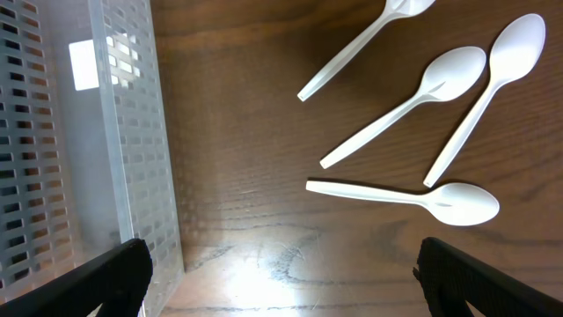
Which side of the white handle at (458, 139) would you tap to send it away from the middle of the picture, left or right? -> Left.
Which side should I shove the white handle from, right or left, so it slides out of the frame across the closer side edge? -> Left.
